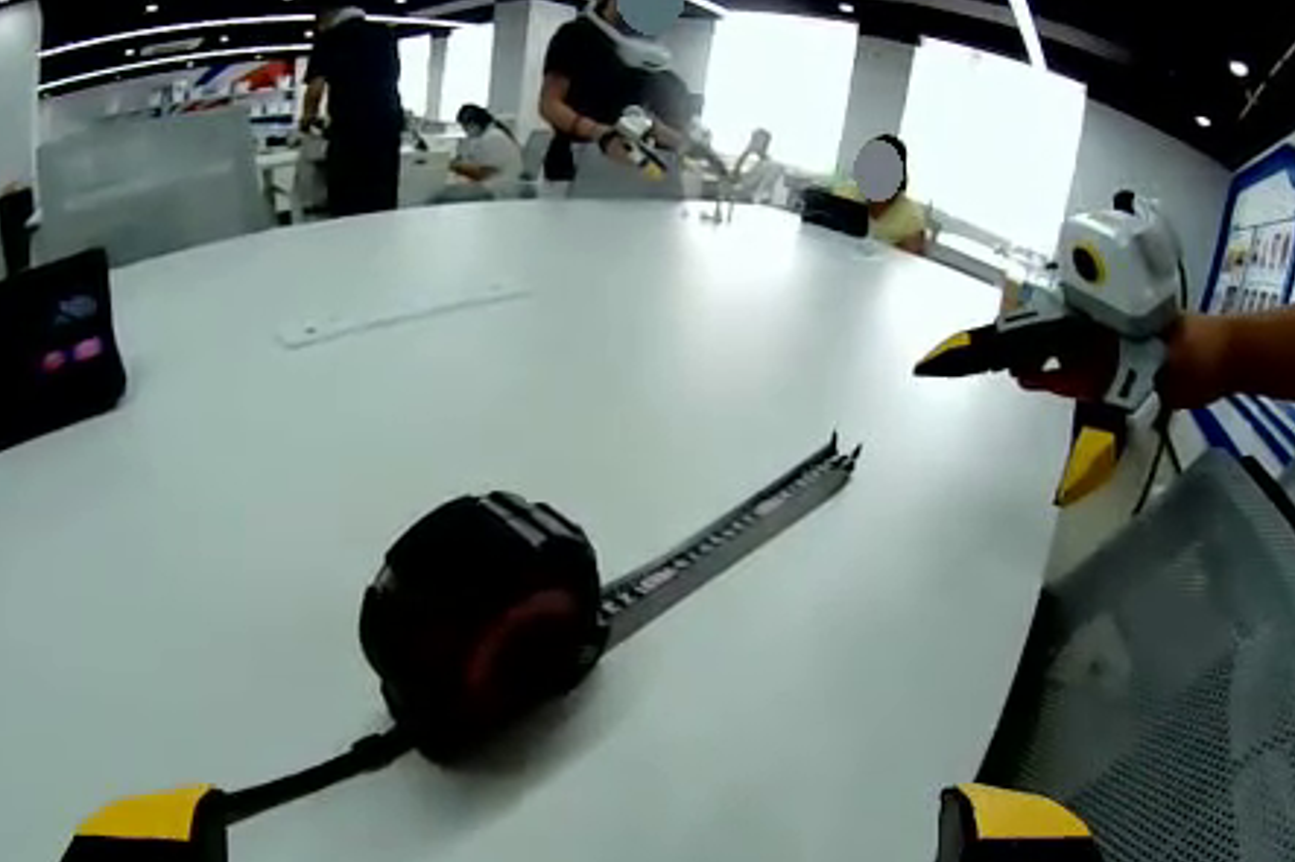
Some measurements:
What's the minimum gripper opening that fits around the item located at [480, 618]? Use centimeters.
8.3

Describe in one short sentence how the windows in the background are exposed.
The windows are overexposed and look almost pure white.

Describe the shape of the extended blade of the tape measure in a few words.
Long, straight and narrow

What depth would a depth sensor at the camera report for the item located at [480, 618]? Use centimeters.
17.7

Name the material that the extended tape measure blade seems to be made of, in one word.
Metal

